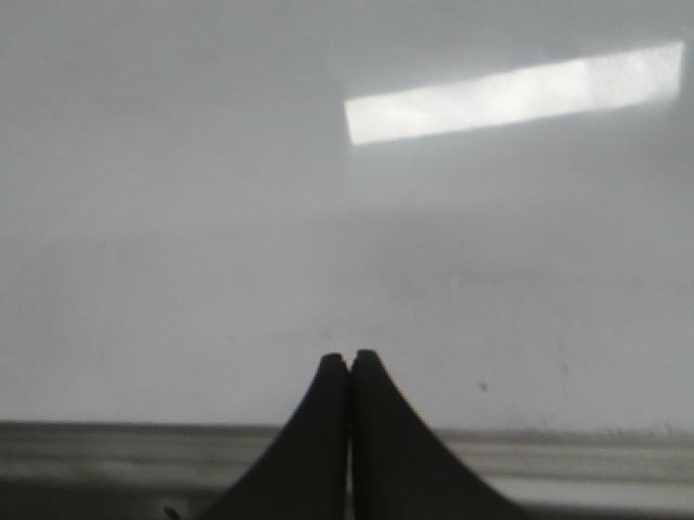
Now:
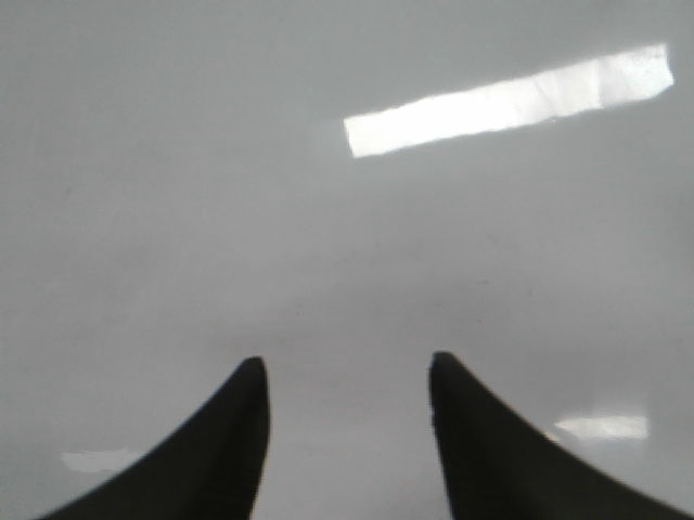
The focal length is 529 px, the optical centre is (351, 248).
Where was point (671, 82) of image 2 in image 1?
out of view
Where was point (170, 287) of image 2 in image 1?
[65, 41]
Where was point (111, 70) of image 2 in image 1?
out of view
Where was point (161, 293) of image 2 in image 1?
[52, 48]
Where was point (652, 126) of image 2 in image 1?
out of view
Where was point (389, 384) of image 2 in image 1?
[339, 160]
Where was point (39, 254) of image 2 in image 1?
out of view
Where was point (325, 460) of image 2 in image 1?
[244, 260]
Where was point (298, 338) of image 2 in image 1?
[223, 102]
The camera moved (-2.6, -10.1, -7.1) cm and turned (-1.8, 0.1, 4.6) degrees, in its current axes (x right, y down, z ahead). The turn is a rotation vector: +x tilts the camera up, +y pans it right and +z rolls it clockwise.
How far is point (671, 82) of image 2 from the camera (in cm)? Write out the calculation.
Same point in image 1: out of view, so can't triangulate
Depth ≈ 25.1 cm
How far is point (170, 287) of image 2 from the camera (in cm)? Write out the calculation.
Same point in image 1: (65, 41)
Lens distortion: small
Without the rotation = (65, 41) rotated by (1.8, -0.1, -4.6) degrees = (44, 46)
Disparity in y = 46 − 287 = -241 px
Pixels from centre = 46 − 248 = -202 px
Depth = (focal length × move down − pixels from centre × move ahead) ÷ disparity = (529 × (-10.1) − (-202) × (-7.1)) ÷ (-241) = (-5342.9 − 1434.2) ÷ (-241) = -6777.1 ÷ (-241) = 28.1 cm
